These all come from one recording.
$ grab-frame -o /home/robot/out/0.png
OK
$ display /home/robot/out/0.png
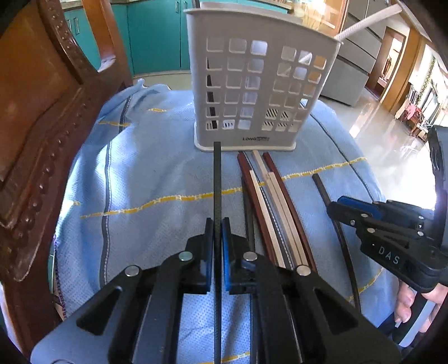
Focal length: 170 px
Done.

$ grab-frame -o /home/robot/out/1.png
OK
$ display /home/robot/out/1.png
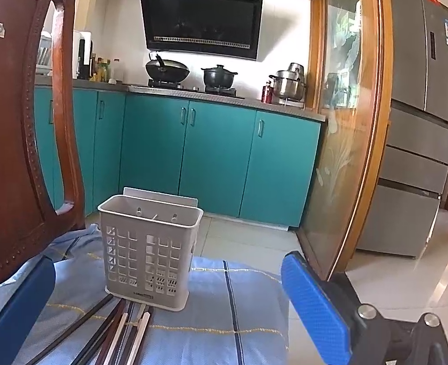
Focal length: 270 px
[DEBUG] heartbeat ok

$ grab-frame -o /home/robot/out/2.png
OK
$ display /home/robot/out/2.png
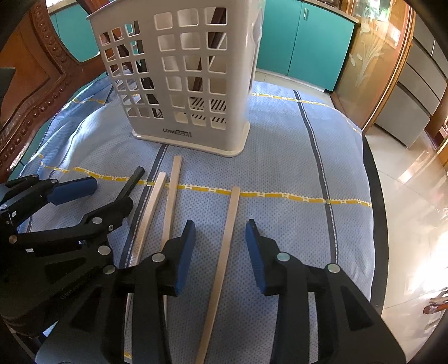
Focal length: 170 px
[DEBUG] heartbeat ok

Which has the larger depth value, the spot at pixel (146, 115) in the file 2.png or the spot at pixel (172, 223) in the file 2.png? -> It's the spot at pixel (146, 115) in the file 2.png.
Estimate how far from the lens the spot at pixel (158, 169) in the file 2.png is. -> The camera is 15.8 centimeters from the spot at pixel (158, 169) in the file 2.png.
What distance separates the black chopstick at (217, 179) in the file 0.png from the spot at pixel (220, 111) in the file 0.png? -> I'd say 6.8 centimeters.
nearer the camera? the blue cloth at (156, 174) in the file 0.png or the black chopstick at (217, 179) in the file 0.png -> the black chopstick
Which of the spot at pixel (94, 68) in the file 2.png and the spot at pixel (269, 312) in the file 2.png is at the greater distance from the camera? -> The more distant is the spot at pixel (94, 68) in the file 2.png.
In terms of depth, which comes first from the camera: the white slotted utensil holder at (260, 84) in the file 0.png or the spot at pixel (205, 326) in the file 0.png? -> That would be the spot at pixel (205, 326) in the file 0.png.
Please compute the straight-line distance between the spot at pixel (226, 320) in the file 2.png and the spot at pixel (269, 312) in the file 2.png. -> About 2.9 centimeters, straight-line.
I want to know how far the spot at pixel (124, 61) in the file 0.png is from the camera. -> I'd estimate 19.0 centimeters.
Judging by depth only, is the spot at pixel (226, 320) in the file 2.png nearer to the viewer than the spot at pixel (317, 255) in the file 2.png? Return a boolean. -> True
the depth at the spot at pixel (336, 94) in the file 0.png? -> 128.8 centimeters or so.
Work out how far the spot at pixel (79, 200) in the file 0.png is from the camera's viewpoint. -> About 13.0 centimeters.
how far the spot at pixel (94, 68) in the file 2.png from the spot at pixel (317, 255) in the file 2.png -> Roughly 36.7 centimeters in a straight line.
